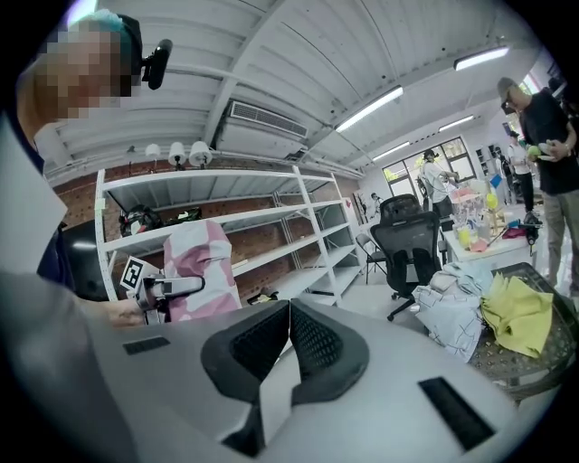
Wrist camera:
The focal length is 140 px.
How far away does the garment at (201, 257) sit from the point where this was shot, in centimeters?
~22.6 centimeters
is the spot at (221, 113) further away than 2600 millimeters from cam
no
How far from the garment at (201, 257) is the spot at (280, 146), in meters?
~2.223 meters
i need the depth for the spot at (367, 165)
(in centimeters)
~477.3 centimeters
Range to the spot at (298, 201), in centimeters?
~243.2 centimeters
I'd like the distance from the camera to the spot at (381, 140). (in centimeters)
~286.2 centimeters
